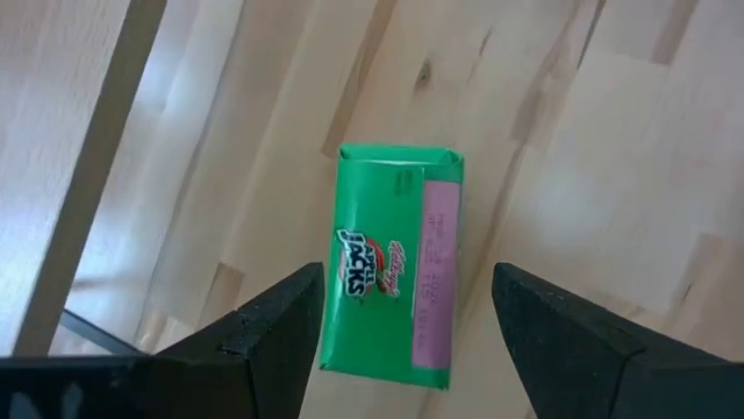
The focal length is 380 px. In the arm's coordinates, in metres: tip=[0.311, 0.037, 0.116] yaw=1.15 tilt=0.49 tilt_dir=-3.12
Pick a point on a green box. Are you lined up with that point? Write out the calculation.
Green box: pixel (394, 276)
Spot straight below the gripper: (410, 278)
Offset right in the picture ~ -0.005 m
Offset up in the picture ~ 0.001 m
Picture right, in the arm's axes = (cos(yaw), sin(yaw)) = (cos(1.15), sin(1.15)) = (0.408, 0.913)
Picture up, in the arm's axes = (-sin(yaw), cos(yaw)) = (-0.913, 0.408)
Move = offset right * picture right + offset up * picture up = -0.005 * (0.408, 0.913) + 0.001 * (-0.913, 0.408) = (-0.003, -0.004) m
Goal = tip + move = (0.311, 0.037) + (-0.003, -0.004) = (0.308, 0.033) m
Length of the move = sqrt((-0.003)**2 + (-0.004)**2) = 0.005 m
Lined up (within 0.02 m)? 0.005 < 0.02, so yes
